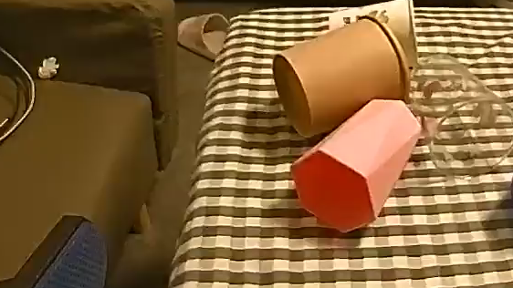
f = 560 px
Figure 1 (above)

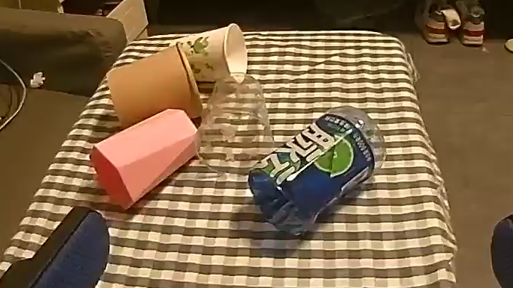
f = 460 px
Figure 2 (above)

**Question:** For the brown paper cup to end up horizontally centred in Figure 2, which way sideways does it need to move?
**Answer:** right

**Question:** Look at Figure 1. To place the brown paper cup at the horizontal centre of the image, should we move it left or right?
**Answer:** left

